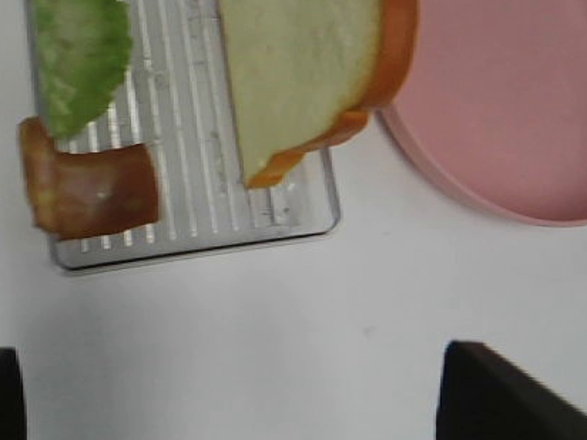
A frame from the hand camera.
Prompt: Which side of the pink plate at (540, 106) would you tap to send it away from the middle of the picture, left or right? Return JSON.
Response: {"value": "left"}

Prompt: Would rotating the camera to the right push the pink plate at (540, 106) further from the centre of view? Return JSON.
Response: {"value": "no"}

